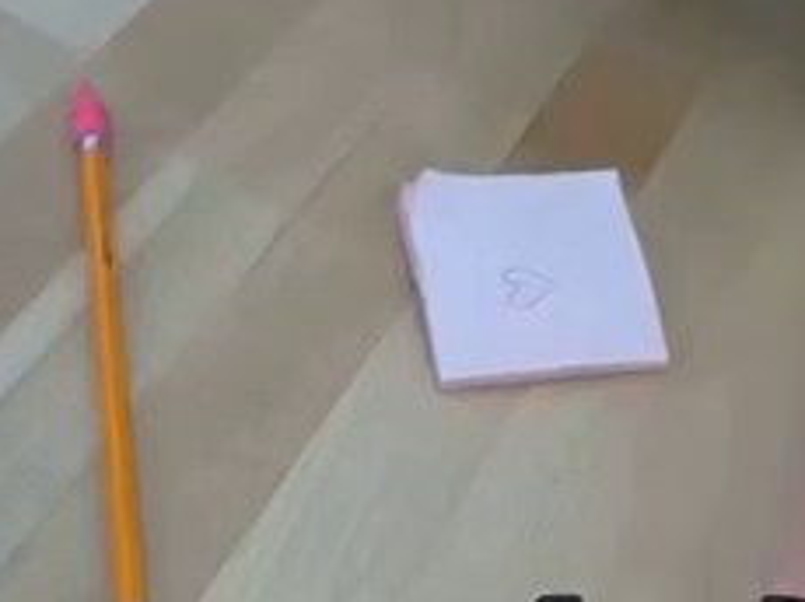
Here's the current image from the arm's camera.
Pretend the robot grabs the pink notepad at (533, 281) and brings it to the pencil at (89, 117). Does the gripper carry it left or right in the frame?
left
Is the pink notepad at (533, 281) narrow enough to fit between fingers with a 10 cm opening? (yes/no)
yes
Compared to the pencil at (89, 117), is the pink notepad at (533, 281) down or up on screen?
down
